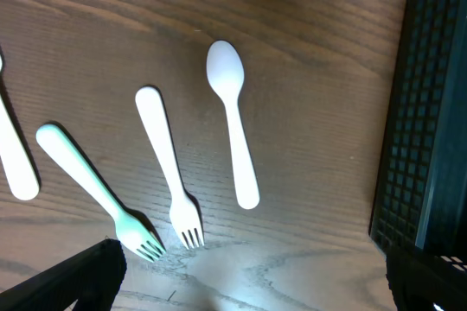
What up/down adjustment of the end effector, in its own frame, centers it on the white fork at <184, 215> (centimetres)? down: 9.9 cm
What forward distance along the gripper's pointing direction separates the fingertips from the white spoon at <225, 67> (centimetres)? 19.6 cm
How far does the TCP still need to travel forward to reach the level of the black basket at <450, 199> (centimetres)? 17.8 cm
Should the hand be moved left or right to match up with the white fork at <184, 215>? left
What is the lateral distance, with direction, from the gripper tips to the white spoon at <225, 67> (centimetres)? left: 2.4 cm
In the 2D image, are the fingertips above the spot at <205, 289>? yes
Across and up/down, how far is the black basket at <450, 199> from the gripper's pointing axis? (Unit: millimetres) right: 214 mm and down: 102 mm
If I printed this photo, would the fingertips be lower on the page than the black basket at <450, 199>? yes
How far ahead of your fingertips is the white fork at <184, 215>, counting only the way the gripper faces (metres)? 0.147 m
